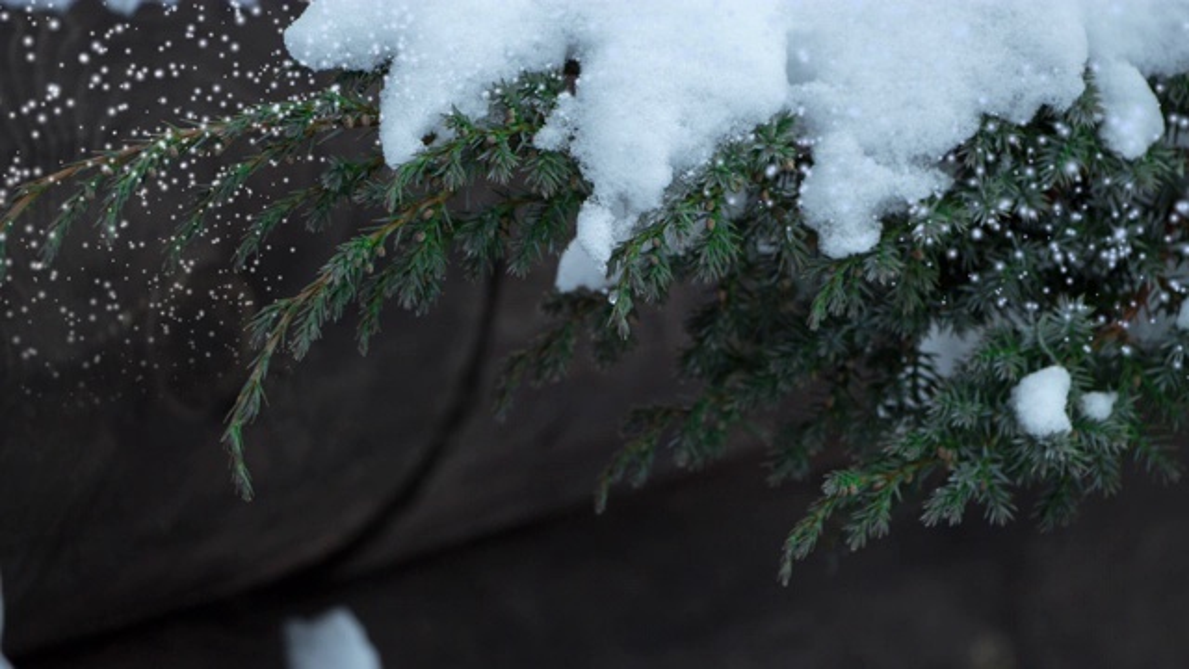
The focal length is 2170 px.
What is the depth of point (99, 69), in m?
1.011
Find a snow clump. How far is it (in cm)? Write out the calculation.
Pixel: (1043, 402)
Edge pixels: (1039, 435), (1048, 367)
Size in pixels = sqrt((1048 - 1039)^2 + (435 - 367)^2) = 69 px
Actual size: about 2.5 cm
Depth = focal length * actual size / size in pixels = 2170 * 2.5 / 69 = 78.6 cm
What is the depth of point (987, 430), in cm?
80.5
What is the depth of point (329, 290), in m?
0.783
